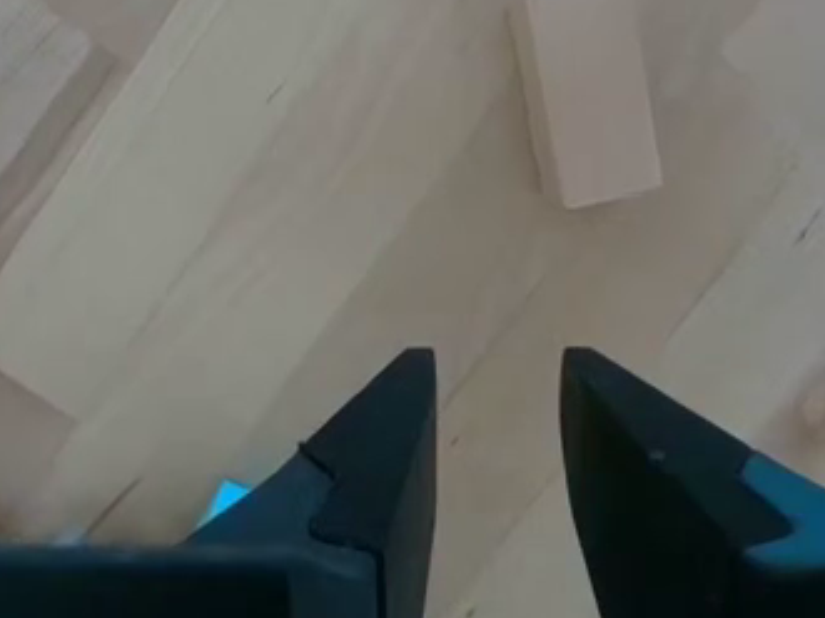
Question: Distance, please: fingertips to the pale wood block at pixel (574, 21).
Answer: About 14.8 centimeters.

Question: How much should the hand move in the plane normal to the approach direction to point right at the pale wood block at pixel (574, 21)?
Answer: Right by 3.5 centimeters, then up by 3.9 centimeters.

